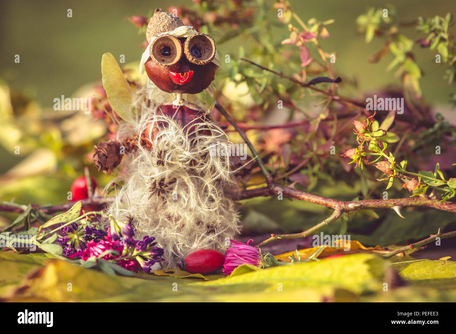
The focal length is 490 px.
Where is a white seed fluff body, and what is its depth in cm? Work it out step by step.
Location: (178, 186)
Opposite edges: (143, 98), (195, 249)
Apparent size = √((195 - 143)² + (249 - 98)²) = 160 px
Actual size ≈ 7.0 cm
Distance = focal length · actual size / apparent size = 490 · 7.0 / 160 = 21.4 cm
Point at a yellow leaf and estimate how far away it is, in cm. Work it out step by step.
Location: (333, 251)
Opposite edges: (274, 256), (388, 251)
Apparent size = √((388 - 274)² + (256 - 251)²) = 114 px
Actual size ≈ 5.0 cm
Distance = focal length · actual size / apparent size = 490 · 5.0 / 114 = 21.5 cm
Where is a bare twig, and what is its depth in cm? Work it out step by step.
Location: (306, 231)
Opposite edges: (256, 246), (340, 213)
Apparent size = √((340 - 256)² + (246 - 213)²) = 90 px
Actual size ≈ 3.8 cm
Distance = focal length · actual size / apparent size = 490 · 3.8 / 90 = 20.7 cm
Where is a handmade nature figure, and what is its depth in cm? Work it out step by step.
Location: (172, 148)
Opposite edges: (158, 9), (196, 270)
Apparent size = √((196 - 158)² + (270 - 9)²) = 264 px
Actual size ≈ 11.5 cm
Distance = focal length · actual size / apparent size = 490 · 11.5 / 264 = 21.3 cm
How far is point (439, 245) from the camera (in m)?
0.233
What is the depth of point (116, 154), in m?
0.220
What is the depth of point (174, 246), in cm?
21.5
